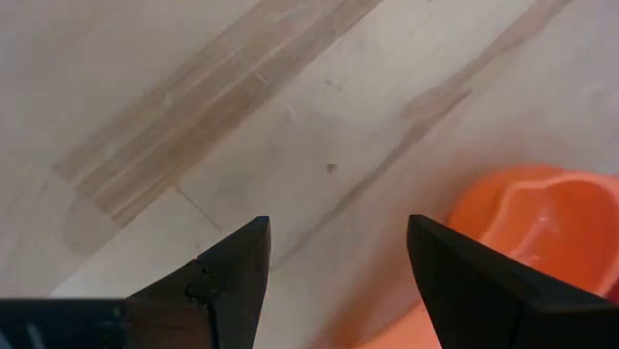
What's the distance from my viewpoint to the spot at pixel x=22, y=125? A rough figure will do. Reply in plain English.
About 10 cm from the camera.
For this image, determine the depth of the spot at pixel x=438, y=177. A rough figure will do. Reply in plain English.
Looks like 14 cm.
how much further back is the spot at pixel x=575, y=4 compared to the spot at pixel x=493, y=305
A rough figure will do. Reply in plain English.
About 7 cm.
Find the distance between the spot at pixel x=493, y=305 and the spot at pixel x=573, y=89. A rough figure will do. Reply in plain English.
They're about 13 cm apart.
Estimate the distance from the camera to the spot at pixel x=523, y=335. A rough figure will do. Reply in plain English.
That's 6 cm.
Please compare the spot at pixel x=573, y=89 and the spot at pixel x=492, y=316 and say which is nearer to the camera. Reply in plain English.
Looks like the spot at pixel x=492, y=316.
